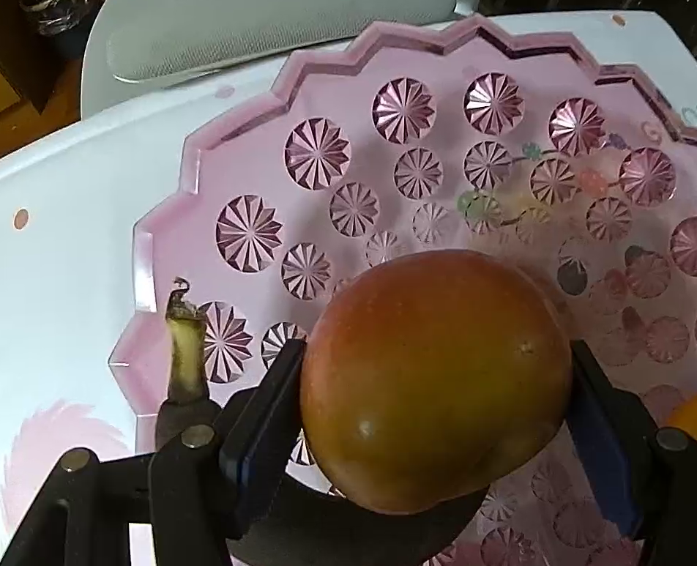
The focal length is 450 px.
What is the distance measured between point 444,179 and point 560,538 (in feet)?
0.565

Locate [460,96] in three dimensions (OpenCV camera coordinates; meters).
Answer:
(0.049, -0.084, 0.185)

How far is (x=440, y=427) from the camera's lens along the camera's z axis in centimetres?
8.3

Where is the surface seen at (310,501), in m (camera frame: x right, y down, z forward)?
(-0.014, 0.066, 0.125)

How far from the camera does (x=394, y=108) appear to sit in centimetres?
18.3

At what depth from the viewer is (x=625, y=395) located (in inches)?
3.28

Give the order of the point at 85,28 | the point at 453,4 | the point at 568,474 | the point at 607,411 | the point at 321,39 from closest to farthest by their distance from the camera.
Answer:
the point at 607,411
the point at 568,474
the point at 321,39
the point at 453,4
the point at 85,28

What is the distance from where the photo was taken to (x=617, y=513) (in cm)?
6.5

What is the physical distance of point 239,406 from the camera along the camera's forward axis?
9.6 centimetres

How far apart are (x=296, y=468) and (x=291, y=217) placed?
99mm

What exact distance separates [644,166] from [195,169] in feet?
0.651

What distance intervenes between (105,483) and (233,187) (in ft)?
0.379

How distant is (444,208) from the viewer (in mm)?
208

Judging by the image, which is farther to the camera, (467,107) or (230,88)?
(230,88)

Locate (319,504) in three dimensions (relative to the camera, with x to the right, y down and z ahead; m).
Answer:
(-0.011, 0.067, 0.126)

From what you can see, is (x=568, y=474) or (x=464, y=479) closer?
(x=464, y=479)

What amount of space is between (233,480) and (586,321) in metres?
0.186

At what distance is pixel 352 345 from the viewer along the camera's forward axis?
0.296 ft

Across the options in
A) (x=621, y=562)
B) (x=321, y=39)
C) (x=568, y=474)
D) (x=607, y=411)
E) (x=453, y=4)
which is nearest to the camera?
(x=607, y=411)

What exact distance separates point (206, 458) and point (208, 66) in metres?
0.221

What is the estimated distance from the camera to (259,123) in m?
0.162

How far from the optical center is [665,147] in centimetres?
16.7

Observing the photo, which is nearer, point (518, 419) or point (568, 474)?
point (518, 419)
